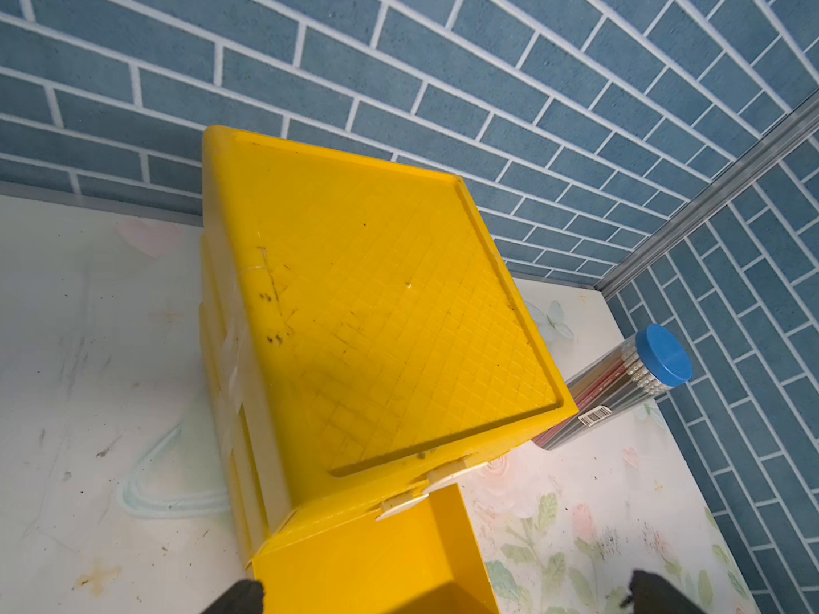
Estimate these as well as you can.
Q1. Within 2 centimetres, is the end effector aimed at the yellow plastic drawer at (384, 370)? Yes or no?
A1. no

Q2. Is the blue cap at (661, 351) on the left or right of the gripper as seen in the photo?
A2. Easy: right.

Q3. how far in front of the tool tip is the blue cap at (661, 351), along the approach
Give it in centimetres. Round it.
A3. 30 centimetres along the approach axis.

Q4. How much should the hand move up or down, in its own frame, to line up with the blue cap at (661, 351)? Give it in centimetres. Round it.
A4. The gripper should go 8 centimetres down.

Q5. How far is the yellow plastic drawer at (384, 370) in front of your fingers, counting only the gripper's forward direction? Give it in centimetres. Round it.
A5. 11 centimetres ahead.

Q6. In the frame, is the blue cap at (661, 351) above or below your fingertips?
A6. The blue cap at (661, 351) appears above the fingertips in the frame.

